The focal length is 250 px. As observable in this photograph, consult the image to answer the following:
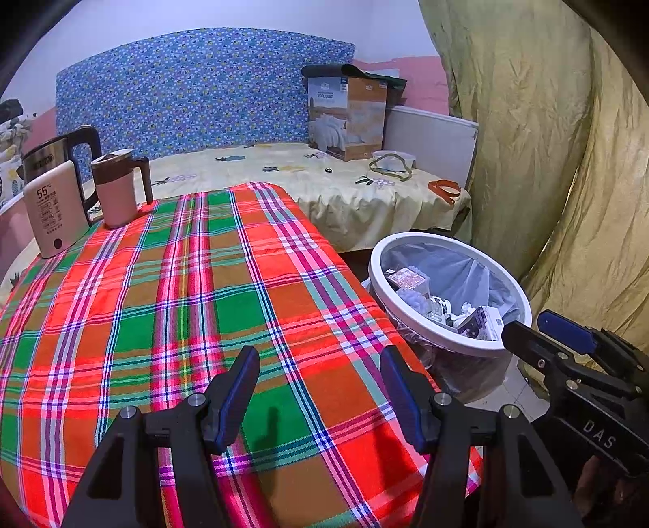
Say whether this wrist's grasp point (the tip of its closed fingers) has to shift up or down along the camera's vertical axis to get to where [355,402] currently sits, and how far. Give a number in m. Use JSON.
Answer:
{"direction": "down", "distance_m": 0.048}

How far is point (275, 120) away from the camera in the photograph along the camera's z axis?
4.243ft

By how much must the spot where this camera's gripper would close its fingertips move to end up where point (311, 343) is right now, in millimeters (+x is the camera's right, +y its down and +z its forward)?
(-8, 13, 69)

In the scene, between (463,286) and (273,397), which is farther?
(463,286)

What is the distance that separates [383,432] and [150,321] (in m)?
0.220

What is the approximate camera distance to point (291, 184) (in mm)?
753

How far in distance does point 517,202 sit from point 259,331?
1.016 metres

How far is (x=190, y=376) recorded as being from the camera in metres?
0.160

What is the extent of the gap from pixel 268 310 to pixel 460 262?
326 mm

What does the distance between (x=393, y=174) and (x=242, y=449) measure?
1123mm

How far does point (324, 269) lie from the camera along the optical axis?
280 mm

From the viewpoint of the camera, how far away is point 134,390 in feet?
0.453

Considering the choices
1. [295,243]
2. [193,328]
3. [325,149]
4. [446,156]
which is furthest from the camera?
[325,149]

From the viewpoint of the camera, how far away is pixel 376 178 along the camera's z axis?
0.918m

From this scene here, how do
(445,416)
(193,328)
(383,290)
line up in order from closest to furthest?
1. (445,416)
2. (193,328)
3. (383,290)

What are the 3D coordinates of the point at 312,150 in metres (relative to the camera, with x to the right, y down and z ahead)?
(-0.060, -0.816, 1.356)

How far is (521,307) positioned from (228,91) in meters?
1.604

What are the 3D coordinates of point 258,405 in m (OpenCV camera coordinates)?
(-0.043, 0.082, 0.151)

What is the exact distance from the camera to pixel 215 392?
78 millimetres

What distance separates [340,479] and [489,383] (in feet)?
0.794

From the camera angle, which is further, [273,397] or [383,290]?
[383,290]

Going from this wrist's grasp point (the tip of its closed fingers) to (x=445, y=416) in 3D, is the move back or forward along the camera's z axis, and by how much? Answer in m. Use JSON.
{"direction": "back", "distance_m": 0.066}

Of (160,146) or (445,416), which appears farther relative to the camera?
(160,146)

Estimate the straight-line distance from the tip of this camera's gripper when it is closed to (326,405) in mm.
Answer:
55

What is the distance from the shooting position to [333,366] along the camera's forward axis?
0.184 m

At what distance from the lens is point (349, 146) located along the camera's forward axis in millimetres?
1211

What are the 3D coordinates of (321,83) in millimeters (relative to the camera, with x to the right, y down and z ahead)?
(0, -1142, 1072)
